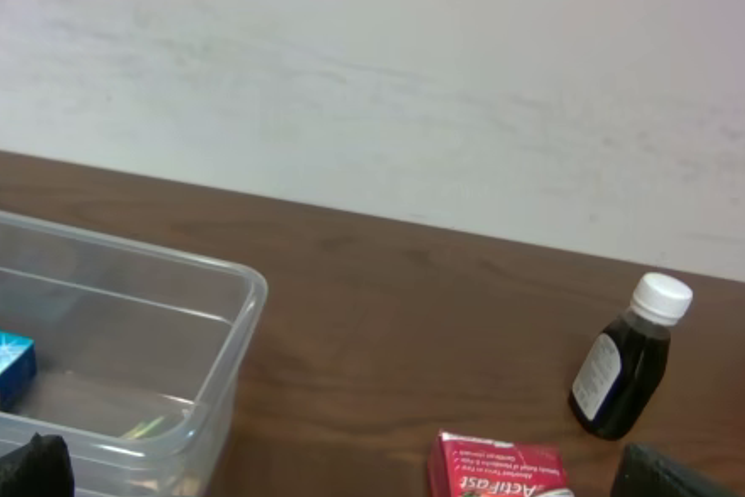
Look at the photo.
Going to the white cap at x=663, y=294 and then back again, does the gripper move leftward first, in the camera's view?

no

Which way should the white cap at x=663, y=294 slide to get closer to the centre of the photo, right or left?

left

